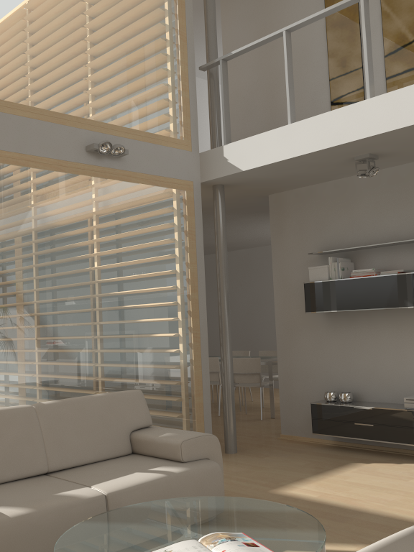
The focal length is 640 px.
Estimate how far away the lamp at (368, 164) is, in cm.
561.0
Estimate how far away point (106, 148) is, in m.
5.445
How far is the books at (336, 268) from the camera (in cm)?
633.4
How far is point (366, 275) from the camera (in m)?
6.048
